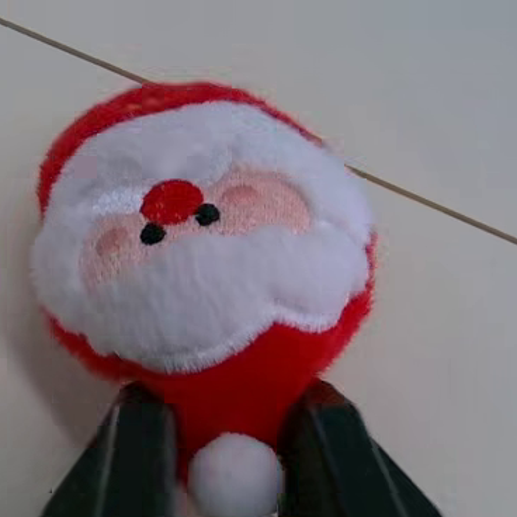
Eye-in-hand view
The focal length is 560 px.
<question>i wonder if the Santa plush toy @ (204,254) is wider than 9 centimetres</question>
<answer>No.</answer>
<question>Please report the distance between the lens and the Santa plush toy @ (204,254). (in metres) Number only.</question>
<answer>0.080</answer>
